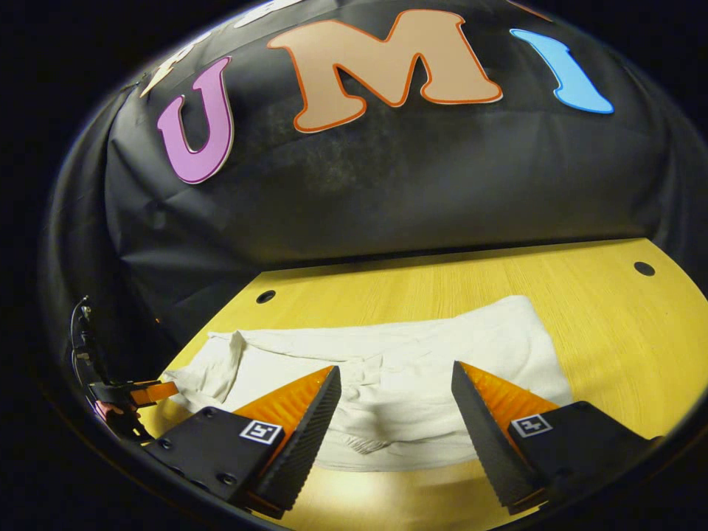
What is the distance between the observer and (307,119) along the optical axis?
30.2 centimetres

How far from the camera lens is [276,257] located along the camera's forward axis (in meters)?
0.521

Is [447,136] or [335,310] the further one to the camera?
[335,310]

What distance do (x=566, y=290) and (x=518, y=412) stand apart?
1.080ft

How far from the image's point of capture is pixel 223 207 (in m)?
0.425

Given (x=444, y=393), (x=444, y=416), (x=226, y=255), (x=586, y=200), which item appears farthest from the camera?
(x=226, y=255)

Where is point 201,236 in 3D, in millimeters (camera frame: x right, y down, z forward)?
(-374, -81, 485)

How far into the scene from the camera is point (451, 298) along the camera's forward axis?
13.57 inches

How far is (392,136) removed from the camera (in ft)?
1.010

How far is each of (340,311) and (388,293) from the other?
0.296 ft

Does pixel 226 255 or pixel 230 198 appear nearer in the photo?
pixel 230 198

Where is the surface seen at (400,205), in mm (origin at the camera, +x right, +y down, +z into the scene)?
(75, -115, 379)

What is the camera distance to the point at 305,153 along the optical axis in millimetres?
342

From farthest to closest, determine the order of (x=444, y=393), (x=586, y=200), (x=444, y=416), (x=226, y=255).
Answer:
(x=226, y=255) > (x=586, y=200) > (x=444, y=393) > (x=444, y=416)

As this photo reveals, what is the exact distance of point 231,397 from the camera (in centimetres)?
25.9

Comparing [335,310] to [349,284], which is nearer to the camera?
[335,310]

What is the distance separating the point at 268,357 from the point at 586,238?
660mm

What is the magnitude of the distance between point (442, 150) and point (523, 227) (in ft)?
0.717

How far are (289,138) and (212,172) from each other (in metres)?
0.177

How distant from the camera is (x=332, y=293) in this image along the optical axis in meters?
0.448

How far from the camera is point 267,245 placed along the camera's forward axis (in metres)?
0.488

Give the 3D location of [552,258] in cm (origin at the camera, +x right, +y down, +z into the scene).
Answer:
(38.6, -2.0, 34.5)

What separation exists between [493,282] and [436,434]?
0.958 feet
